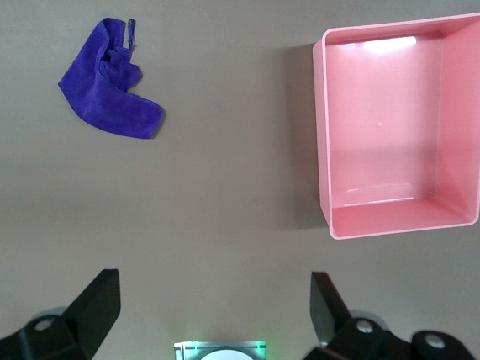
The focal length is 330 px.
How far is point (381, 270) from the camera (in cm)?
64.9
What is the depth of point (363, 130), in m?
0.577
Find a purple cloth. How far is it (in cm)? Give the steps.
Pixel: (100, 76)
Endpoints: (90, 35), (123, 135)
Size in pixels = √((123 - 90)² + (135 - 35)²) = 105 px
True size ≈ 16.9 cm
Distance from the camera = focal length · true size / size in pixels = 330 · 16.9 / 105 = 53.1 cm
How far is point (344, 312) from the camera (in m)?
0.115
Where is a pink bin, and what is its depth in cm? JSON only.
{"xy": [403, 87], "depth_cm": 56.0}
